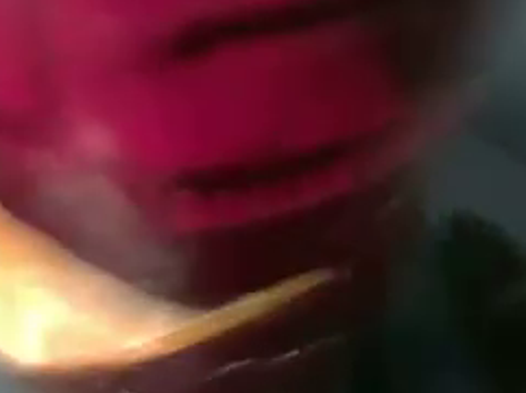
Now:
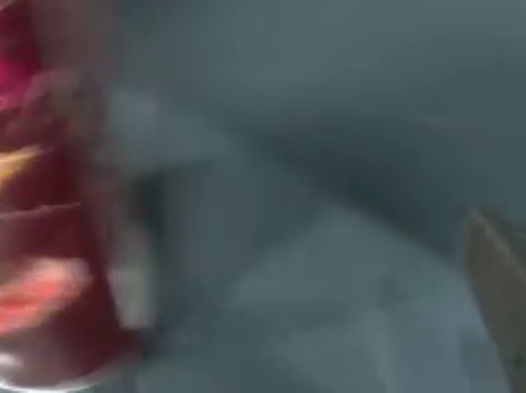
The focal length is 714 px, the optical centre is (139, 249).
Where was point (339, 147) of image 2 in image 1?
out of view
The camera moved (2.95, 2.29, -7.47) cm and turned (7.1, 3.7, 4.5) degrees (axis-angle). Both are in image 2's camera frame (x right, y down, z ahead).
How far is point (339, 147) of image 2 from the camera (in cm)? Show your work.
Same point in image 1: out of view, so can't triangulate
Depth ≈ 24.5 cm
